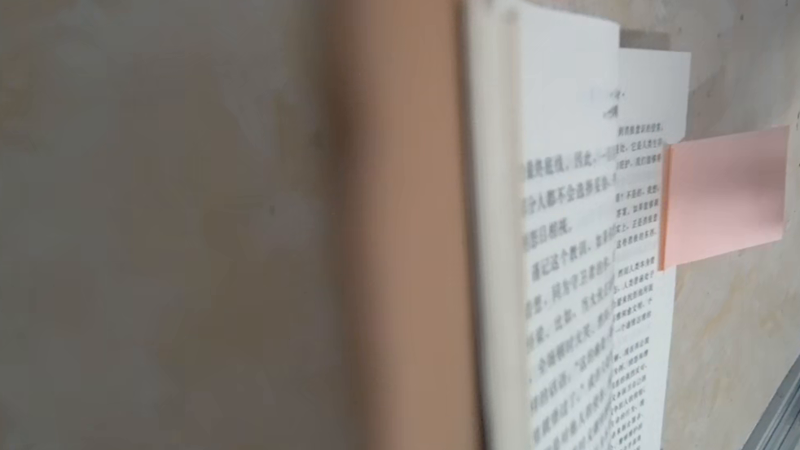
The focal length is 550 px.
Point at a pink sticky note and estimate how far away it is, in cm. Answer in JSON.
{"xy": [724, 207], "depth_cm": 22.8}
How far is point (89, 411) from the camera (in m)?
0.103
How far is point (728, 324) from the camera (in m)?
0.328
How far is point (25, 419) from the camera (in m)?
0.096
